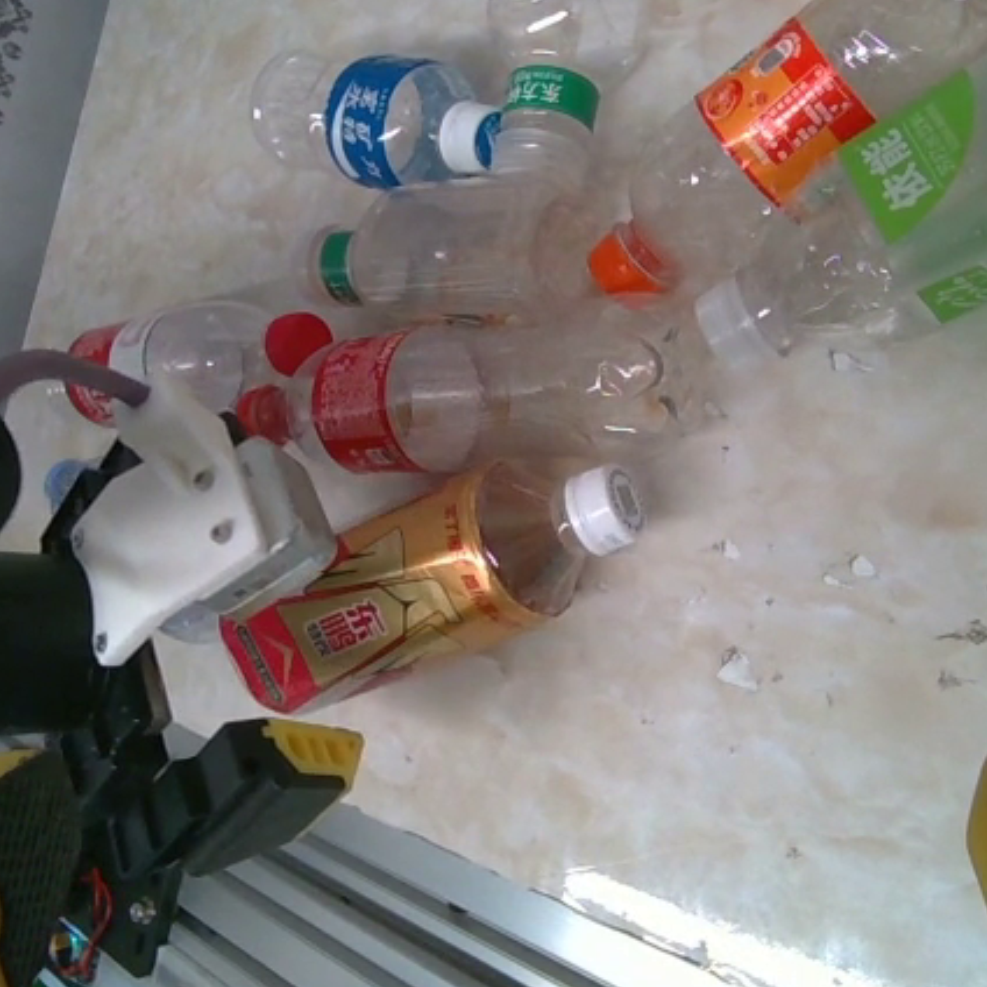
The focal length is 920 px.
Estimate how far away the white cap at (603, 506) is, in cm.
32.9
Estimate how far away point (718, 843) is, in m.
0.31
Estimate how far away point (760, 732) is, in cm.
31.4
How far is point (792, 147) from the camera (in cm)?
30.0
